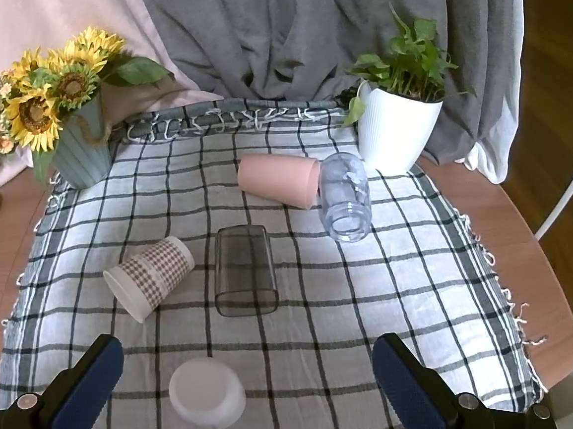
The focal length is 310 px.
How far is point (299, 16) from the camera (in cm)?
37.6
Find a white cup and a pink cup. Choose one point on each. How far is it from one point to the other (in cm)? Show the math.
White cup: at (205, 392), depth ~ 23.7 cm
Pink cup: at (287, 180), depth ~ 39.9 cm
Offset across the image ~ 23.1 cm
Depth offset = 39.9 - 23.7 = 16.2 cm
Straight-line distance = sqrt(offset across the image**2 + depth offset**2) = sqrt(23.1**2 + 16.2**2) = 28.2 cm
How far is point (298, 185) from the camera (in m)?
0.392
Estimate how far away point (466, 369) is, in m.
0.274
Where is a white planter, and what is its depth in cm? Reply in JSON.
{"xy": [395, 126], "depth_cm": 40.2}
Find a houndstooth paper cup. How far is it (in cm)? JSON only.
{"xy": [142, 280], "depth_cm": 31.2}
